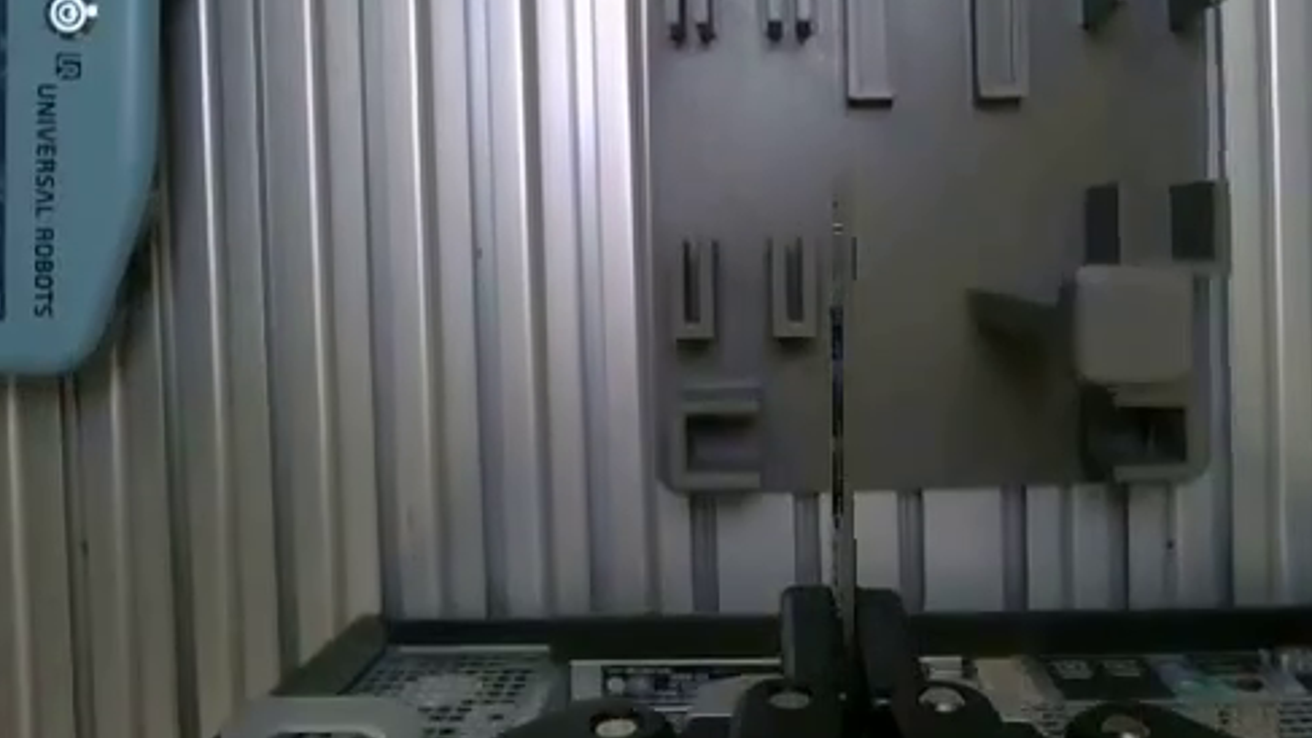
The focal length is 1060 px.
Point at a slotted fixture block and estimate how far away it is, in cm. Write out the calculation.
Location: (981, 71)
Endpoints: (651, 200), (1222, 194)
Apparent span = √((1222 - 651)² + (200 - 194)²) = 571 px
Real span ≈ 19.9 cm
Depth = focal length × real span / apparent span = 1060 × 19.9 / 571 = 36.9 cm
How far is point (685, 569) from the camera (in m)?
0.404
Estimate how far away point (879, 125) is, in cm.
39.0
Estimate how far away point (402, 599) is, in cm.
40.2
